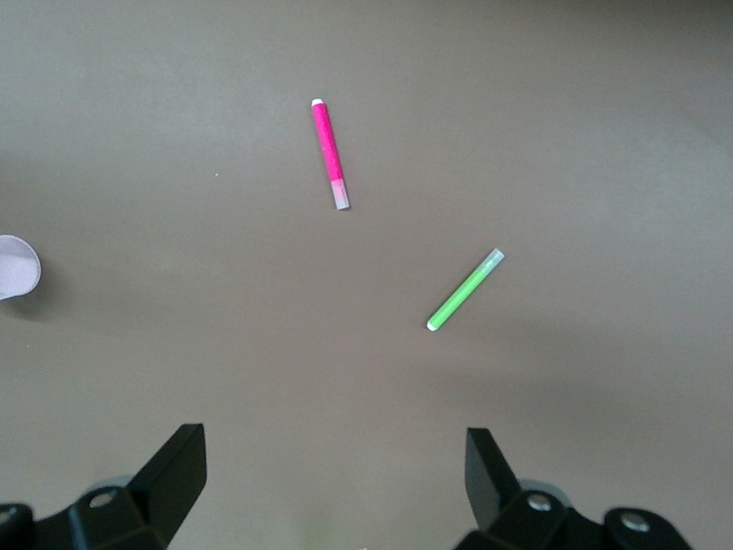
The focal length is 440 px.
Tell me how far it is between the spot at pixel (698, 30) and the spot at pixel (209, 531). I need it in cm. Around 91.5 centimetres.
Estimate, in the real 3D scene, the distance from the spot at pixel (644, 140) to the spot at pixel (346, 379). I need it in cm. Around 47.5 centimetres.
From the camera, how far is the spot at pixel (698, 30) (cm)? Around 49.8 centimetres.
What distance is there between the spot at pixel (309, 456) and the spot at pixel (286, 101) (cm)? Around 47.6 centimetres.
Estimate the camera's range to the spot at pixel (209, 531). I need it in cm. Around 66.0 centimetres.
